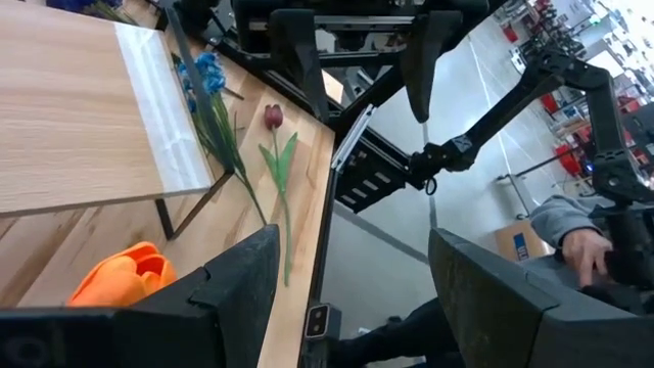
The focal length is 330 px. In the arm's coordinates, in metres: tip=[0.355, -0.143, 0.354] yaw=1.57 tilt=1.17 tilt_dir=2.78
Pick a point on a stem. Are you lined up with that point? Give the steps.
Stem: pixel (243, 179)
Spot straight below the gripper: (158, 357)
Error right in the image ≈ 0.078 m
Error up in the image ≈ 0.287 m
Image right, in the arm's axes = (cos(yaw), sin(yaw)) = (cos(1.57), sin(1.57)) = (0.001, 1.000)
Image up, in the arm's axes = (-sin(yaw), cos(yaw)) = (-1.000, 0.001)
Move = error right × image right + error up × image up = 0.078 × (0.001, 1.000) + 0.287 × (-1.000, 0.001) = (-0.287, 0.078) m
Goal = tip + move = (0.355, -0.143) + (-0.287, 0.078) = (0.068, -0.065) m
Distance to move = √((-0.287)² + 0.078²) = 0.297 m
Lined up (within 0.02 m)? 0.297 ≥ 0.02, so no
